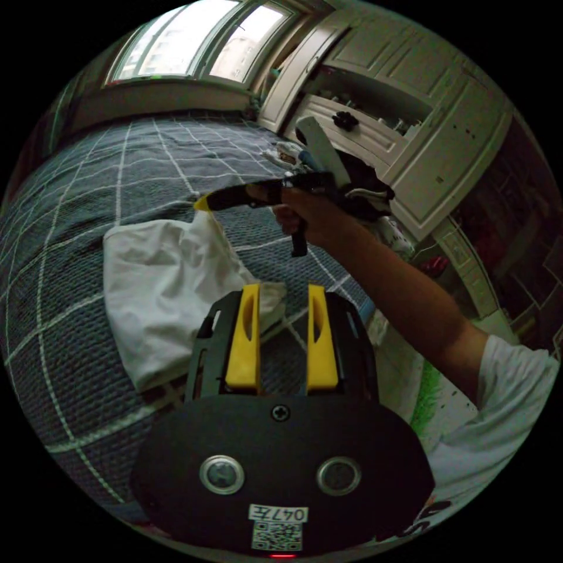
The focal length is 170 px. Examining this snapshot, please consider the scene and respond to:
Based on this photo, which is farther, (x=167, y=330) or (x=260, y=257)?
(x=260, y=257)

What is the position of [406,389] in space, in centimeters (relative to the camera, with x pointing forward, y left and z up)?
(89.9, -92.2, -78.5)

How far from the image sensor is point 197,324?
0.19 meters

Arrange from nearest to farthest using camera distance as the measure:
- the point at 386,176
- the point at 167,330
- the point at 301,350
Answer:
the point at 167,330
the point at 301,350
the point at 386,176

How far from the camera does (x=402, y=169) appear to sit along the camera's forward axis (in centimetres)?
72.2

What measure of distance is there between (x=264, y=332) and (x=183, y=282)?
136 mm

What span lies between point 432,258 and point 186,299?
1319 millimetres

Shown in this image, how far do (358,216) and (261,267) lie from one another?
0.44 meters

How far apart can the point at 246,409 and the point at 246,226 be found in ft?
1.15

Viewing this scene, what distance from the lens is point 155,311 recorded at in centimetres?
17.2

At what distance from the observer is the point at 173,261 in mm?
220

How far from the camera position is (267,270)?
0.30 metres

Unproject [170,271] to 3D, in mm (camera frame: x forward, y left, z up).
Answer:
(210, 168, 20)

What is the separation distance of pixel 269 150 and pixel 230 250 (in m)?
0.78

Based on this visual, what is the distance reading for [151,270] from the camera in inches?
7.68

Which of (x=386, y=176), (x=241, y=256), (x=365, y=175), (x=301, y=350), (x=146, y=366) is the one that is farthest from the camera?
(x=386, y=176)

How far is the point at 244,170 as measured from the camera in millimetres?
508

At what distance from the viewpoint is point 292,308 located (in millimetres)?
272

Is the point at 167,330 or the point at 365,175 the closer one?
the point at 167,330

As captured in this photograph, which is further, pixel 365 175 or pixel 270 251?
pixel 365 175

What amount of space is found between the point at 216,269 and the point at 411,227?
3.897ft

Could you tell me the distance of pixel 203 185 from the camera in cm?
36.5

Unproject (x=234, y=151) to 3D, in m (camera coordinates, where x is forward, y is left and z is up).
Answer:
(0.599, 0.234, 0.622)
